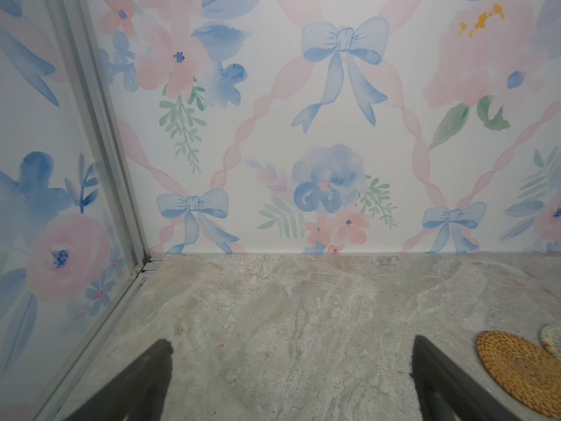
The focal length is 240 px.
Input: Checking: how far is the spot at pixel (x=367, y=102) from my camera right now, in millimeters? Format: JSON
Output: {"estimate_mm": 427}
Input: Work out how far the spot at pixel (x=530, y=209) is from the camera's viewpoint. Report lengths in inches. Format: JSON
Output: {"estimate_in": 20.4}
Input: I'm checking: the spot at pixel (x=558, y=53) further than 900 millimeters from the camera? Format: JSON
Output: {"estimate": false}
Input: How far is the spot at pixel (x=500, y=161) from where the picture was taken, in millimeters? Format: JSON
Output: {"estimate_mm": 475}
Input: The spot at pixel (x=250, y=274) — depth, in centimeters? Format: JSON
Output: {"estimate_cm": 44.7}
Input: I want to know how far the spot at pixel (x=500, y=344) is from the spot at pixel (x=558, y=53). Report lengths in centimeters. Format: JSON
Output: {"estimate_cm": 47.5}
